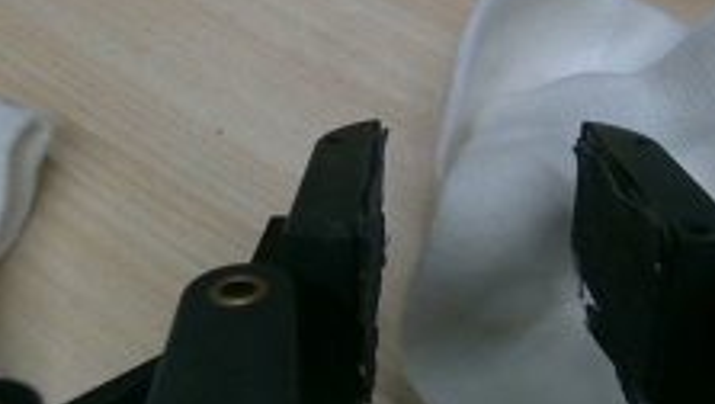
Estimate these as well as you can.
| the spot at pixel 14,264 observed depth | 13.4 centimetres |
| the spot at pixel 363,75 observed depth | 14.8 centimetres |
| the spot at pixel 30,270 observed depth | 13.3 centimetres |
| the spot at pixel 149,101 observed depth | 14.7 centimetres |
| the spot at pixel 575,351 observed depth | 9.6 centimetres |
